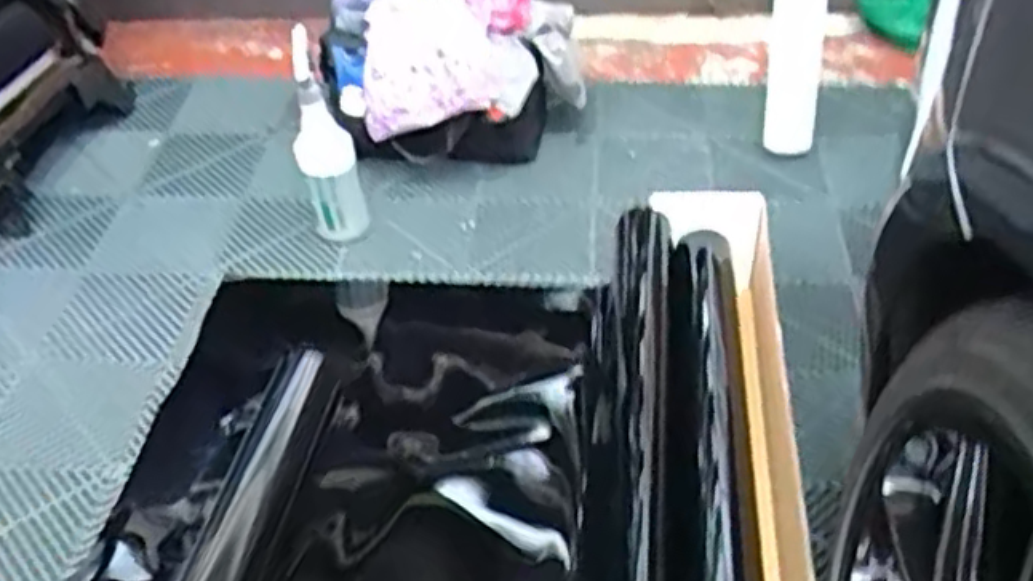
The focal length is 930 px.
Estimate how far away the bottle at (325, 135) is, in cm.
144.7
